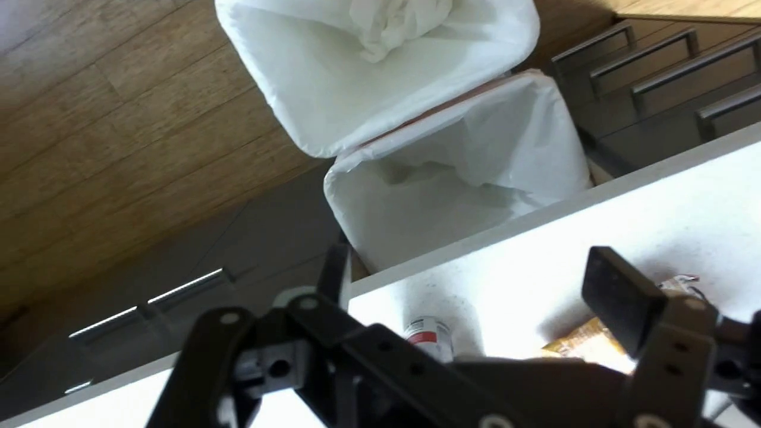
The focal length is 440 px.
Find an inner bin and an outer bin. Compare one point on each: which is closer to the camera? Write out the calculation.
Inner bin: at (530, 127), depth: about 63.8 cm
Outer bin: at (320, 78), depth: about 78.1 cm
Comparison: 63.8 < 78.1
Closer: inner bin
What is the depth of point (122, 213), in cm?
151.2
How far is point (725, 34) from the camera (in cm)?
68.3
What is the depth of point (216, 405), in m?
0.081
